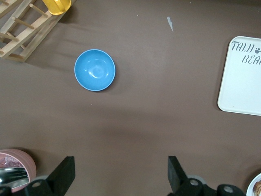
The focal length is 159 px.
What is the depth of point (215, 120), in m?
0.584
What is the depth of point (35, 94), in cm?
57.9
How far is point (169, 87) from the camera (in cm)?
57.0
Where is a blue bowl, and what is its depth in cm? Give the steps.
Position in the image: (95, 70)
Edge pixels: (94, 49), (94, 91)
Size in the image = 91 - 49 = 42 px
True size ≈ 13.8 cm
Distance = focal length × true size / size in the image = 159 × 13.8 / 42 = 52.2 cm
